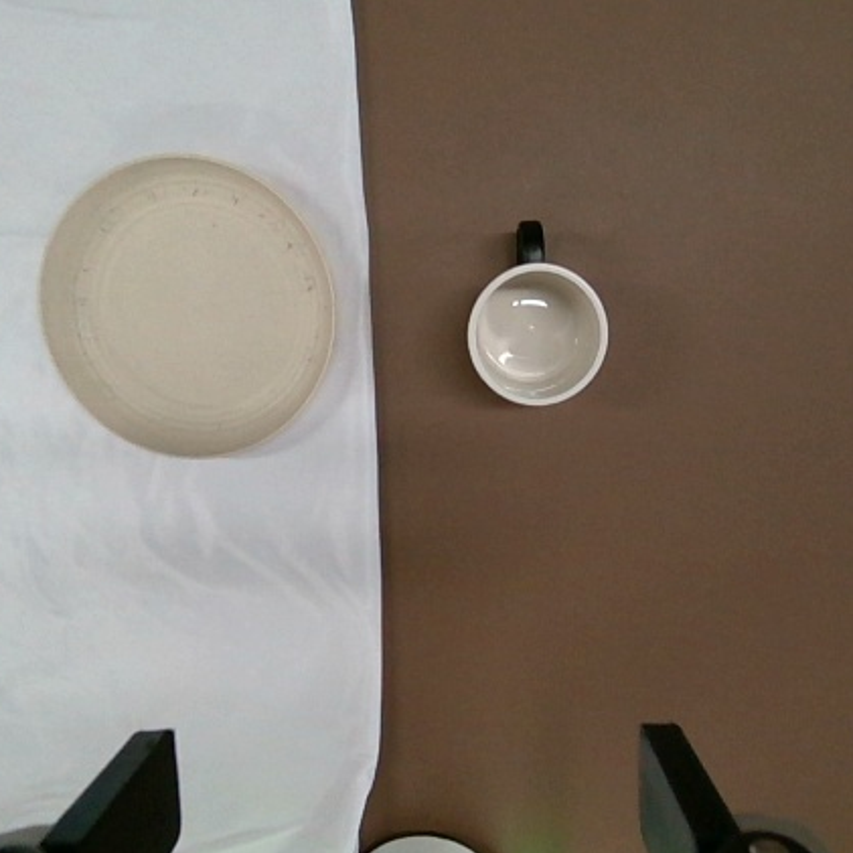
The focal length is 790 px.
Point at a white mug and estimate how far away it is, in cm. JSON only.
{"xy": [535, 337], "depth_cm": 60.4}
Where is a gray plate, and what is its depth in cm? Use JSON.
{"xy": [187, 302], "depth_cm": 61.0}
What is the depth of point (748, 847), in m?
0.10
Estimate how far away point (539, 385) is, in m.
0.60
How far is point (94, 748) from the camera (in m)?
0.69
